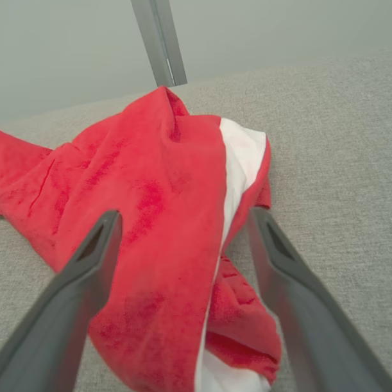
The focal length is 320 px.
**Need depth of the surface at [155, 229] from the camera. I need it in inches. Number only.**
5.8

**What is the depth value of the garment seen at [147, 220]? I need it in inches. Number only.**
6.0

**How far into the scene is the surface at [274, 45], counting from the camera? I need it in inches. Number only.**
26.2

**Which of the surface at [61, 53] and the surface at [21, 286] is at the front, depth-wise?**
surface at [21, 286]

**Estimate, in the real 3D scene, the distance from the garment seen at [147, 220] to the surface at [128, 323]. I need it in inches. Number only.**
2.0

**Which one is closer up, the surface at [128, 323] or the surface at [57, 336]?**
surface at [57, 336]

